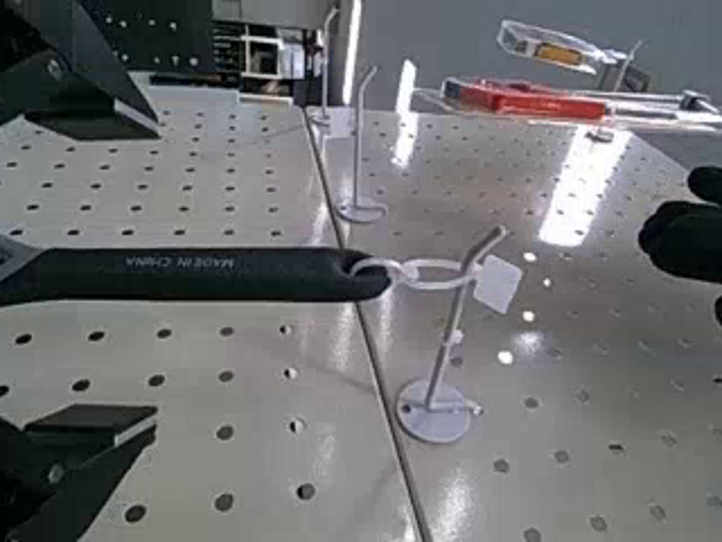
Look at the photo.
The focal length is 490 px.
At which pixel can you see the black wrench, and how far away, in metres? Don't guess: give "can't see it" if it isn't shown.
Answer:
(192,274), 0.14 m
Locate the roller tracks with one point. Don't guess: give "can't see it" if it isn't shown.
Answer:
can't see it
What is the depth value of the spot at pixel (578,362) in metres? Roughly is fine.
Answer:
Around 0.26 m
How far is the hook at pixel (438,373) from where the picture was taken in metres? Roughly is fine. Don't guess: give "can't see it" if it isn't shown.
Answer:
Around 0.20 m
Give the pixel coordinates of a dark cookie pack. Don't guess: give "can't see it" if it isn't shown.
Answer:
can't see it
